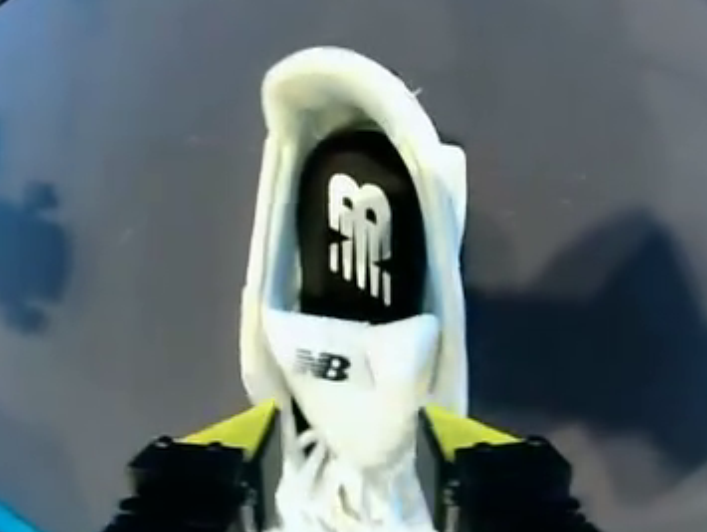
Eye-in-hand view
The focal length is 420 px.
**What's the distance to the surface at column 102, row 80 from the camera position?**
28.0 centimeters

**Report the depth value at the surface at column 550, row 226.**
21.4 centimeters

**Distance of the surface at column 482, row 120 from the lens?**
22.2 centimeters

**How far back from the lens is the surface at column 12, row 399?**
29.8 centimeters

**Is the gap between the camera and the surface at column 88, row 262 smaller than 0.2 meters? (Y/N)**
N

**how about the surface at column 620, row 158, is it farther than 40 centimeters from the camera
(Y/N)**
N

